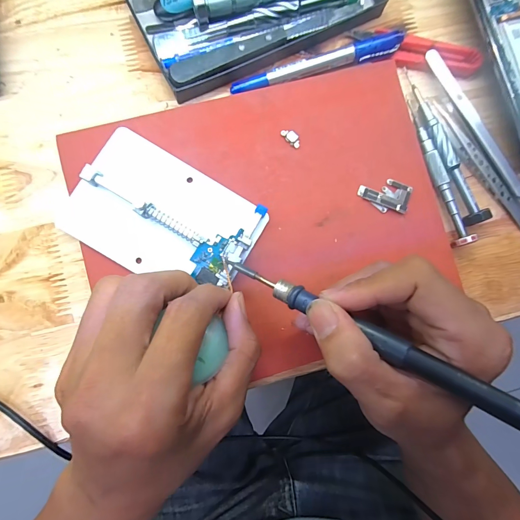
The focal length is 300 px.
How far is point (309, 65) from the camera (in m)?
0.213
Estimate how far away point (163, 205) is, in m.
0.188
